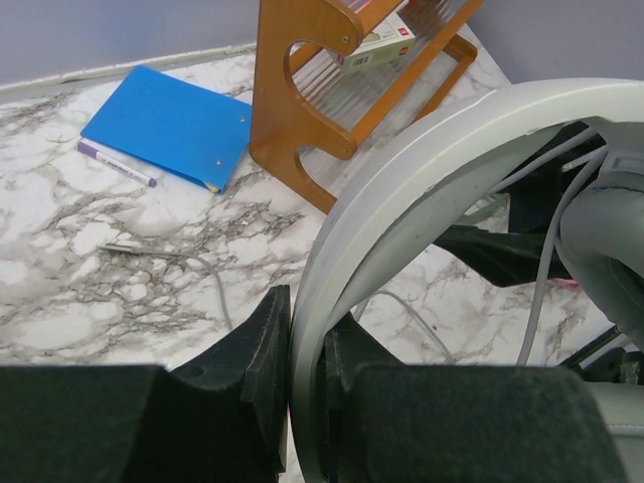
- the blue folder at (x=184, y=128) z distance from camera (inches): 23.8
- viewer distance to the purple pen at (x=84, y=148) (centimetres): 56.5
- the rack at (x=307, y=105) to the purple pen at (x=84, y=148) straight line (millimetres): 345
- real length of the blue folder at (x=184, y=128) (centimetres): 22.6
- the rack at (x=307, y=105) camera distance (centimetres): 46.3
